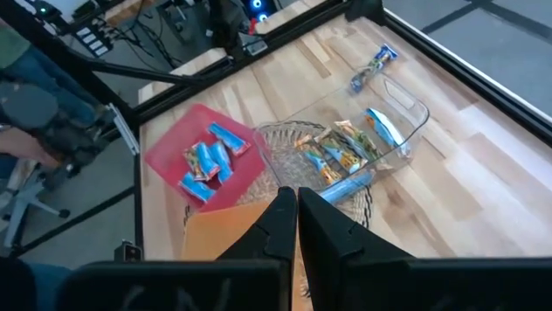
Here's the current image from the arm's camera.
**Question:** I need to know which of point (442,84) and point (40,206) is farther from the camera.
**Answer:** Point (40,206).

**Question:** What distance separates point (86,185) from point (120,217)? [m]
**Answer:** 0.56 meters.

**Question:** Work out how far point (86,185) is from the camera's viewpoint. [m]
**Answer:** 2.14 meters.

